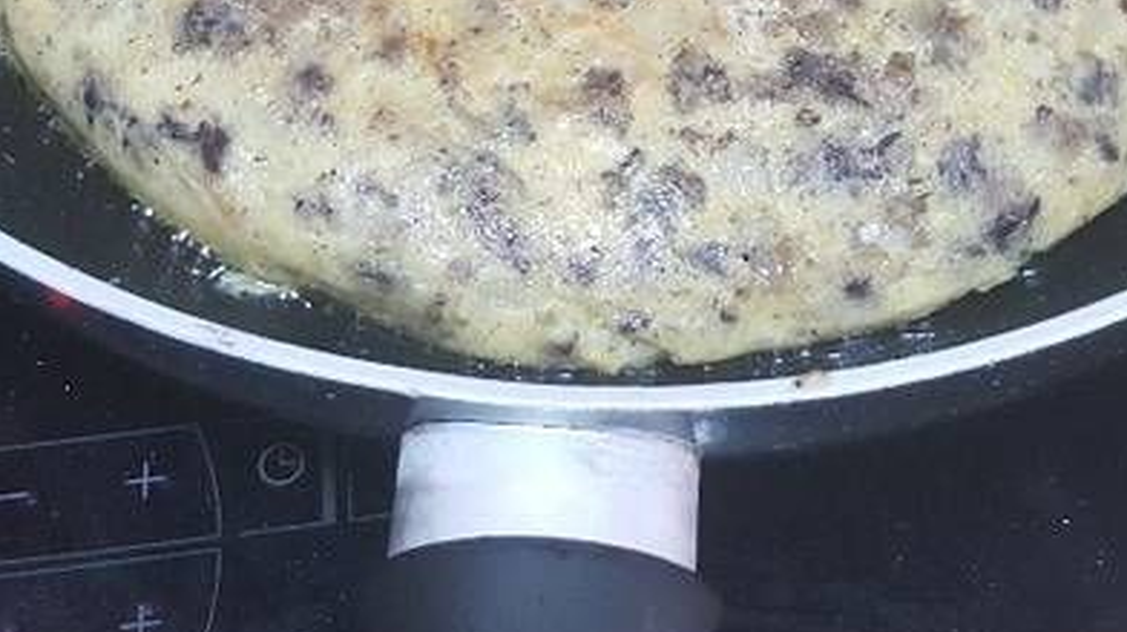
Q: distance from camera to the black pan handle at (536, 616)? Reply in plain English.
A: 34.6 centimetres.
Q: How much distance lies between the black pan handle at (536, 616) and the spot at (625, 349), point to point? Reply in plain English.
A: Best guess: 5.2 centimetres.
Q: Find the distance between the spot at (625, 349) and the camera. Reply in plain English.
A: The depth is 39.1 centimetres.
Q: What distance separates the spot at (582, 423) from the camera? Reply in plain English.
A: About 35.7 centimetres from the camera.
